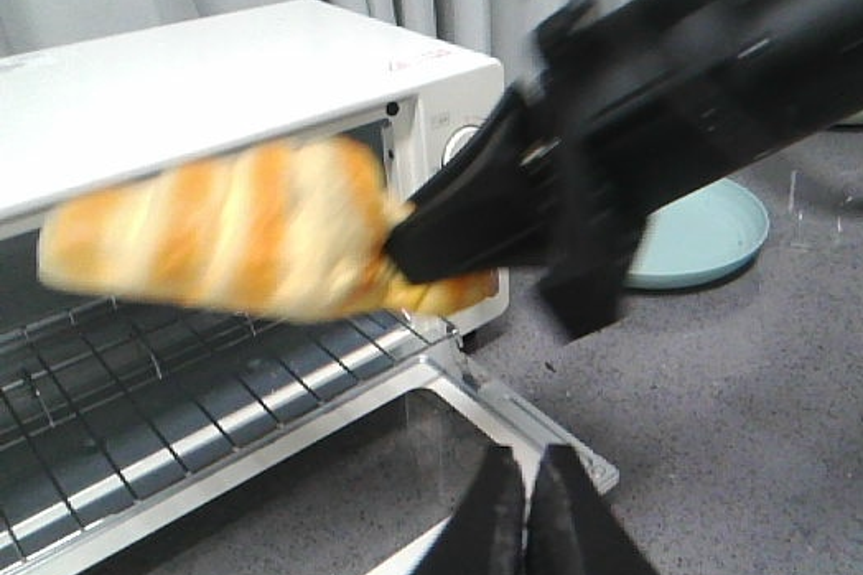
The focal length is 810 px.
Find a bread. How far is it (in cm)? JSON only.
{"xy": [272, 231], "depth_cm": 24.9}
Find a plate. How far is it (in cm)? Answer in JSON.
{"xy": [709, 233], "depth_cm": 69.0}
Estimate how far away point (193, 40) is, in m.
0.489
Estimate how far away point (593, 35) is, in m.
0.234
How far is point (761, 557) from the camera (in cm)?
41.4
